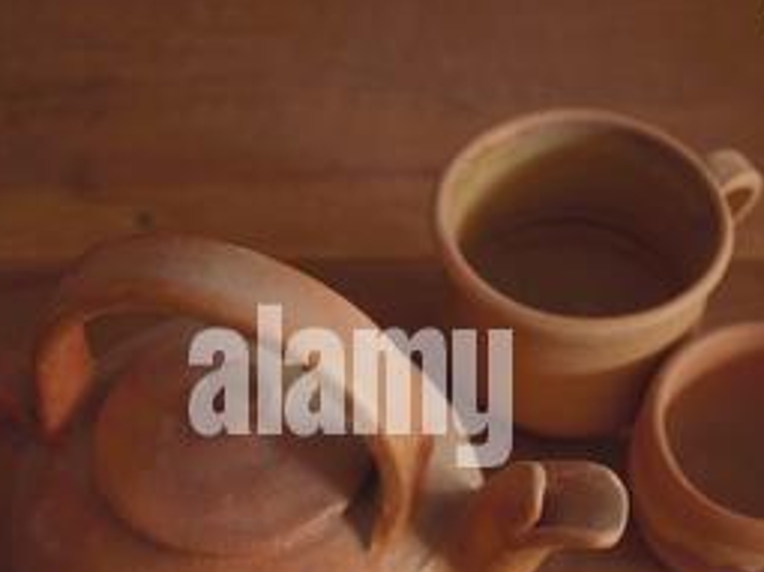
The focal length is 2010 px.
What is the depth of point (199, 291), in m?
0.53
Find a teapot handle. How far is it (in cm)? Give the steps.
Position in the image: (214, 303)
Opposite edges: (64, 280), (429, 441)
Span in the image = √((429 - 64)² + (441 - 280)²) = 399 px
Real span ≈ 10.7 cm
Distance from the camera = focal length × real span / span in the image = 2010 × 10.7 / 399 = 53.9 cm
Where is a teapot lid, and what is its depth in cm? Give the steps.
Position in the image: (211, 468)
Opposite edges: (100, 408), (337, 519)
Span in the image = √((337 - 100)² + (519 - 408)²) = 262 px
Real span ≈ 7.6 cm
Distance from the camera = focal length × real span / span in the image = 2010 × 7.6 / 262 = 58.3 cm
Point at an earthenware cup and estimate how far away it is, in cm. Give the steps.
Position in the image: (585, 256)
Opposite edges: (537, 432), (627, 118)
Span in the image = √((627 - 537)² + (432 - 118)²) = 327 px
Real span ≈ 11.7 cm
Distance from the camera = focal length × real span / span in the image = 2010 × 11.7 / 327 = 71.9 cm
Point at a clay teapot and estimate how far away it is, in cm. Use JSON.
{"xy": [250, 516], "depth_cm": 58.7}
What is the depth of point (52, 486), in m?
0.62
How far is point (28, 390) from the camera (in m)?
0.62
